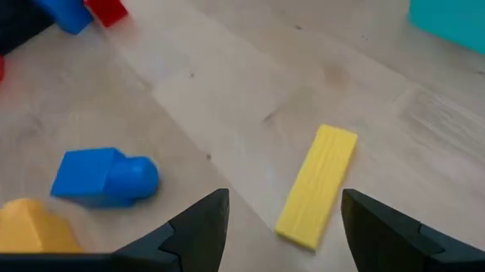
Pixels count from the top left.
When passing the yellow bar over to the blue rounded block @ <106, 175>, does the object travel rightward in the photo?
No
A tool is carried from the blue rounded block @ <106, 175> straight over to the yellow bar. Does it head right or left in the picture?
Right
